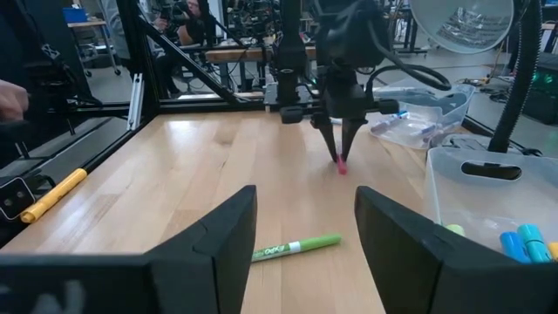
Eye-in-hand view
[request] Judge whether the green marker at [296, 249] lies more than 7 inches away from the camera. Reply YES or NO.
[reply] YES
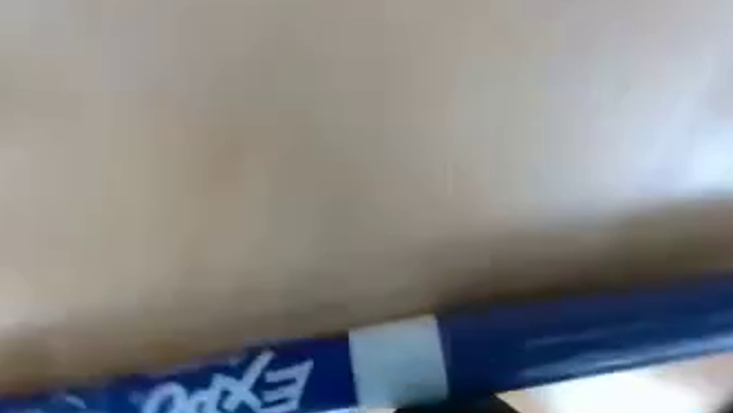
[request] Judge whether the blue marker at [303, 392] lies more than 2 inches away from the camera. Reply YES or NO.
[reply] YES
